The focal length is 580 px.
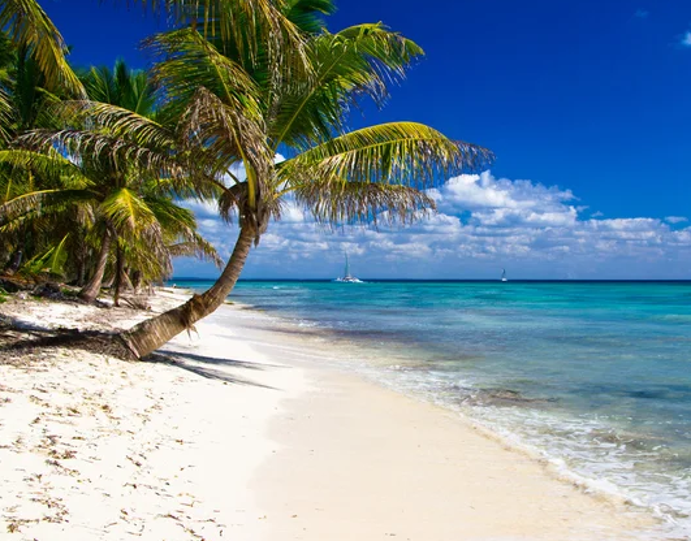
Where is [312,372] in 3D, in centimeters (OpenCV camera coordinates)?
(-61, 191, 1082)

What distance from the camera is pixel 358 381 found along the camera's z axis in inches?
402

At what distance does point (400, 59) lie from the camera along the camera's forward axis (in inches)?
338

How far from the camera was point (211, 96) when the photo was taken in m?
7.28

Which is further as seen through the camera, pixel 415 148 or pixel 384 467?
pixel 415 148

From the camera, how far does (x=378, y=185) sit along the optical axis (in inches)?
356

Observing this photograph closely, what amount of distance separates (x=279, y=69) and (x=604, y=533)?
6.27 meters

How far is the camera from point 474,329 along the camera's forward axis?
22541mm

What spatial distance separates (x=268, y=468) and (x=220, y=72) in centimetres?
539

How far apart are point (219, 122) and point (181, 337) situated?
25.2 ft

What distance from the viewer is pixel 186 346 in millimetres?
12118

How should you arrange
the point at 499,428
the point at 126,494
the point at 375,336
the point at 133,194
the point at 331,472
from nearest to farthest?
1. the point at 126,494
2. the point at 331,472
3. the point at 499,428
4. the point at 133,194
5. the point at 375,336

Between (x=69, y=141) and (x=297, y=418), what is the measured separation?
528cm

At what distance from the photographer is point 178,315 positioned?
28.2 feet

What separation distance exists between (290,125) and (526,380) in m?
6.40

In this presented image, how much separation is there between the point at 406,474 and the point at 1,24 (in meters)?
6.08

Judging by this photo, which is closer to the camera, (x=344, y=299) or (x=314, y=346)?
(x=314, y=346)

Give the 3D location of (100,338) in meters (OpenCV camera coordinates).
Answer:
(-3.46, 0.97, 8.18)

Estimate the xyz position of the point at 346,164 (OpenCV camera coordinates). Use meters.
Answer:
(0.02, -1.53, 8.36)

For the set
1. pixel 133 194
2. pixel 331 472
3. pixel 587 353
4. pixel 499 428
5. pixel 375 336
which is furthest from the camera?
pixel 375 336

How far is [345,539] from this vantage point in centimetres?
360

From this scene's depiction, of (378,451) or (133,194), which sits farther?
(133,194)

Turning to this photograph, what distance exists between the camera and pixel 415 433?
6.58 m
